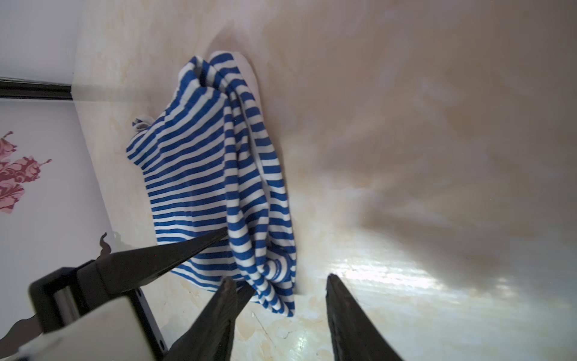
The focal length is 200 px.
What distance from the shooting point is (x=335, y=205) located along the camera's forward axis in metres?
0.120

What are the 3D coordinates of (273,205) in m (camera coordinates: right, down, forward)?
(-0.005, 0.022, 0.144)

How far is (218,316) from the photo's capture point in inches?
2.76

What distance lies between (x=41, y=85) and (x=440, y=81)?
873mm

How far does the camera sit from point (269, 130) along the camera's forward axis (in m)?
0.140

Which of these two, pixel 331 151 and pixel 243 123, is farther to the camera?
pixel 243 123

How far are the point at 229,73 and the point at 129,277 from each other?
0.442ft

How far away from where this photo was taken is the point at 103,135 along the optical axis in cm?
43.0

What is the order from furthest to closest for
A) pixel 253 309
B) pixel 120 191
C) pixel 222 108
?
pixel 120 191, pixel 253 309, pixel 222 108

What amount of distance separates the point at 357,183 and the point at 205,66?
0.118m

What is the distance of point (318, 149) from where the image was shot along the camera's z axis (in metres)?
0.120

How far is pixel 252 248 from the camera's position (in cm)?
13.5

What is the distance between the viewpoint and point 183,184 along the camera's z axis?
0.207 metres

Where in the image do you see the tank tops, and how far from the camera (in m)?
(193, 175), 0.193 m

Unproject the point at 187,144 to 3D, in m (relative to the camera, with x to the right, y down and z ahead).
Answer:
(-0.084, -0.024, 0.185)

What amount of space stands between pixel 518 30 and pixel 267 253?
6.06 inches

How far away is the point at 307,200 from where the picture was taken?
0.132m

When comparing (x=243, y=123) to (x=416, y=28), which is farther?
(x=243, y=123)
